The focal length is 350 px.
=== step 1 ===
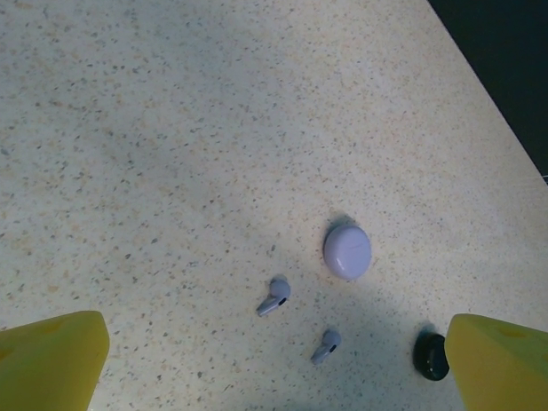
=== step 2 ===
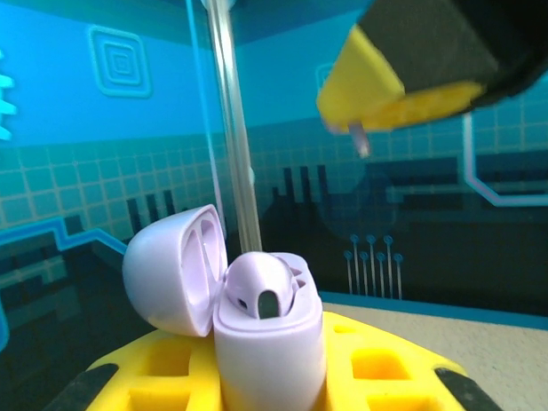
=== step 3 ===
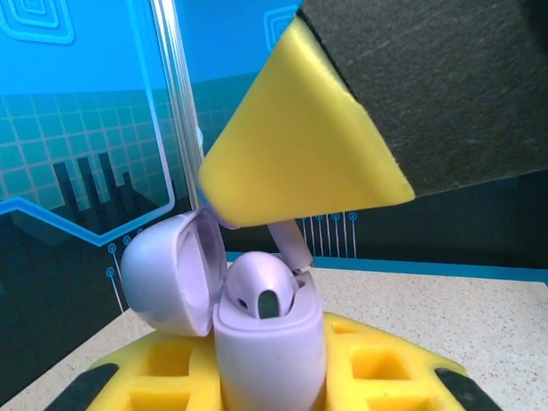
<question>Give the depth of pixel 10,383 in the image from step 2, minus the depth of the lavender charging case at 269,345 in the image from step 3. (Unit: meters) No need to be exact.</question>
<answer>0.40 m.</answer>
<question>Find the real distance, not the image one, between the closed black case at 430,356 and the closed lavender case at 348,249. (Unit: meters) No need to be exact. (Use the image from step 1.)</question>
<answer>0.17 m.</answer>
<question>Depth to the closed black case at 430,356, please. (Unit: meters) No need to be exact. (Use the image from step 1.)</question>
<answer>0.36 m.</answer>
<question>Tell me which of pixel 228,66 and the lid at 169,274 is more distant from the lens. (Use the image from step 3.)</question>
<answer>Pixel 228,66.</answer>
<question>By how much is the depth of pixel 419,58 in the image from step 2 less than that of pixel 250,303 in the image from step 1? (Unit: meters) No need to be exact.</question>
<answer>0.13 m.</answer>
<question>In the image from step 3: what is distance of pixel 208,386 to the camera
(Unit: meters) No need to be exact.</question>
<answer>0.06 m.</answer>
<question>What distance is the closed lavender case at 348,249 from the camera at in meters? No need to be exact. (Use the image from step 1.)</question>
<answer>0.30 m.</answer>
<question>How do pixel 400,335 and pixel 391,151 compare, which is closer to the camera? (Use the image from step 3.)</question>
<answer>Pixel 391,151.</answer>
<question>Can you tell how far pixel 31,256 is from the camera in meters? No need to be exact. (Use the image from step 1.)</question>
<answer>0.19 m.</answer>
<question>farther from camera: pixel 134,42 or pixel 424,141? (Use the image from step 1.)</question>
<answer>Pixel 424,141.</answer>
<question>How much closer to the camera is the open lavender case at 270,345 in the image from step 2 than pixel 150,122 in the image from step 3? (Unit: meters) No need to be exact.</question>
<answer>0.67 m.</answer>
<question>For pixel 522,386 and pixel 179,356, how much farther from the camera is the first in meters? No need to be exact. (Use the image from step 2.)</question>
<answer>0.39 m.</answer>
